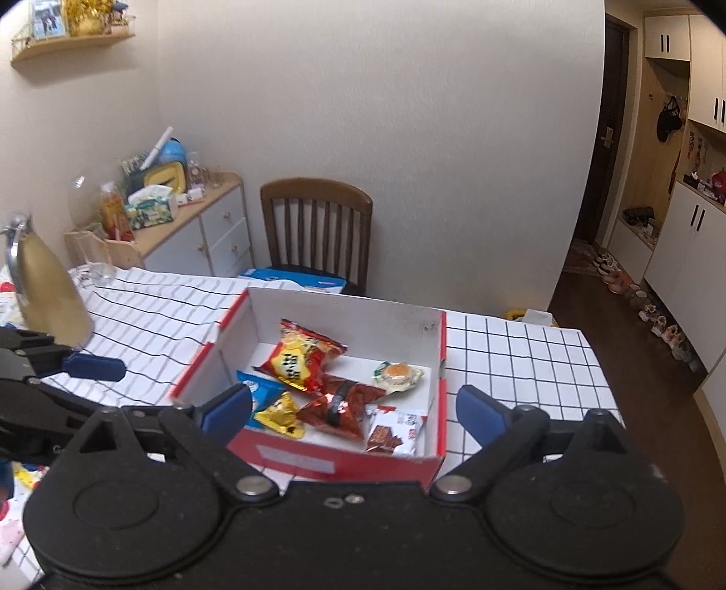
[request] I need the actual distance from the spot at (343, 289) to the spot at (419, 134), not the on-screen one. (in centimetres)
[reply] 59.5
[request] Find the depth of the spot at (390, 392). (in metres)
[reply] 0.422
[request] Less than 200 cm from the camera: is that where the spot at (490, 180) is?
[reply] Yes.
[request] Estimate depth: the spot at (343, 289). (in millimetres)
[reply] 1184
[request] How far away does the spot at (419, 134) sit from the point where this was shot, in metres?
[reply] 0.987
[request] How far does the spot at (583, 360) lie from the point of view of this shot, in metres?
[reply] 0.487
